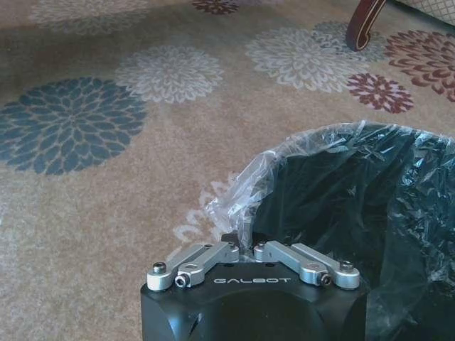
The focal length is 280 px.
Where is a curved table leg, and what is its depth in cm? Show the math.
Pixel: (359, 33)
Edge pixels: (351, 17), (371, 26)
Size in the image = √((371 − 351)² + (26 − 17)²) = 22 px
Real size ≈ 7.7 cm
Depth = focal length × real size / size in the image = 280 × 7.7 / 22 = 98.0 cm
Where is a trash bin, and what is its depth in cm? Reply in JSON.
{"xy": [381, 172], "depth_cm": 23.7}
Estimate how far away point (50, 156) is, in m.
0.643
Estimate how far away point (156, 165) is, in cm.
64.9
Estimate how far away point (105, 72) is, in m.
0.865
